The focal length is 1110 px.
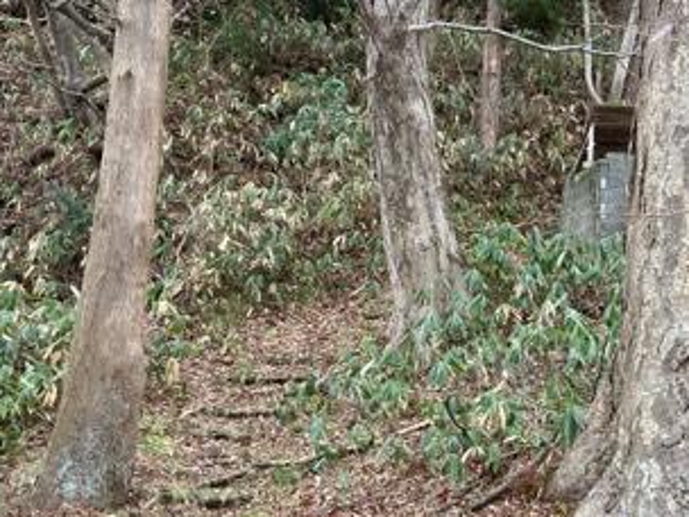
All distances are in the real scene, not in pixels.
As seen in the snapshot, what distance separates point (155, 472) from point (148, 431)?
865 millimetres

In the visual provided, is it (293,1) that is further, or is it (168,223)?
(293,1)

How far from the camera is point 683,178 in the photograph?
16.5 ft

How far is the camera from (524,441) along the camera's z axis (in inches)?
278

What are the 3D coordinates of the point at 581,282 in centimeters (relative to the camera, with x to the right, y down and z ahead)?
(237, 23, 1101)

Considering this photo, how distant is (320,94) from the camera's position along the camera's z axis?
55.3ft

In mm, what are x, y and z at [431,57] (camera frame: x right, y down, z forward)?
(1442, -3244, 18416)

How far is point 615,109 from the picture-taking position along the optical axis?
12278 millimetres

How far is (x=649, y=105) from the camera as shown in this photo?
17.5 feet

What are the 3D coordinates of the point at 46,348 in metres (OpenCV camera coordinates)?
(-2.78, 0.86, 10.92)

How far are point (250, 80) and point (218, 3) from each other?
1224 mm

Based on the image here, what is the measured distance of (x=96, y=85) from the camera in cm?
1539

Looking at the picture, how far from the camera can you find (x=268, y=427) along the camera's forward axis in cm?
1056

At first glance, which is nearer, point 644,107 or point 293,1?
point 644,107

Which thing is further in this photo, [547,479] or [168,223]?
[168,223]

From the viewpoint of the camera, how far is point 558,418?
6.93m

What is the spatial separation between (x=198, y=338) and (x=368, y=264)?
2728 millimetres

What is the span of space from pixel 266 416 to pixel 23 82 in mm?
8586

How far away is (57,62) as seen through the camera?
1553cm

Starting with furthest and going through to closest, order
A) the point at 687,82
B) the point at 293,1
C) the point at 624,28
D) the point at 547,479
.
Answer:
the point at 293,1
the point at 624,28
the point at 547,479
the point at 687,82

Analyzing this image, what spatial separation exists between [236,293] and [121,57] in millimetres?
4697

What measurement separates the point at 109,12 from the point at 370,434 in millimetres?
5711

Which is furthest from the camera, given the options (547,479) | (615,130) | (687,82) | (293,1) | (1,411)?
(293,1)
